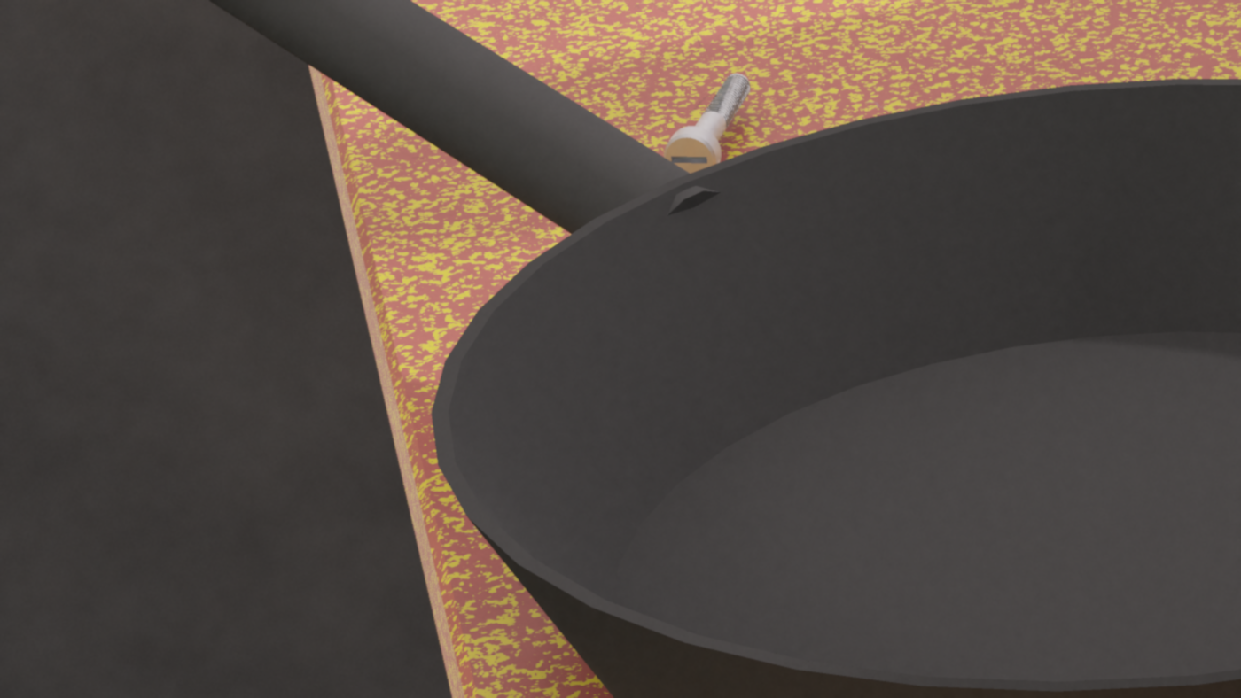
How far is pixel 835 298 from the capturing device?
993 mm

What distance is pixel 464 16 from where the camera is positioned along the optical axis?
1.199 m

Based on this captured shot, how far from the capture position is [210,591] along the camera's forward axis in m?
2.099

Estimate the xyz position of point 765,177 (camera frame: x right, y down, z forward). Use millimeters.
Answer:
(27, -32, 992)

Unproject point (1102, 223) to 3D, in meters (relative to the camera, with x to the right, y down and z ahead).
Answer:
(0.092, -0.024, 1.003)

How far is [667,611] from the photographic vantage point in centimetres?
91.7

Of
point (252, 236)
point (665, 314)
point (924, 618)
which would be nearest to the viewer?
point (924, 618)

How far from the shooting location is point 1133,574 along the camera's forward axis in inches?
35.92

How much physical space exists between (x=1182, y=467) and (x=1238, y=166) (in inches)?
3.06

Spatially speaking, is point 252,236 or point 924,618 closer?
point 924,618

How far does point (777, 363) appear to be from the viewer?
985mm

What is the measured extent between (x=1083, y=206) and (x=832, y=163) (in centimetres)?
4.9

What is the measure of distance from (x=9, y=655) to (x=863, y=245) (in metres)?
1.148

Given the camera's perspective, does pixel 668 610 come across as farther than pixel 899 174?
No

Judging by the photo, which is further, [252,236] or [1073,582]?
[252,236]

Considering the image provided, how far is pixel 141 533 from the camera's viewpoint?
2084mm

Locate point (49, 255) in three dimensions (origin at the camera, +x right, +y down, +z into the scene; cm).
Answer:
(-22.1, -3.6, 203.0)

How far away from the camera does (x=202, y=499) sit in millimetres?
2082

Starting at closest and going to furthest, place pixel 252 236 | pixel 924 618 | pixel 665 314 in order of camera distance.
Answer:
1. pixel 924 618
2. pixel 665 314
3. pixel 252 236

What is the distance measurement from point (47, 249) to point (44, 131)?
1.93 inches

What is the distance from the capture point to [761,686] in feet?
2.687

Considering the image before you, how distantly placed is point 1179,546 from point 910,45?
0.848ft

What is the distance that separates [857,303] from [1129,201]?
5.6 centimetres
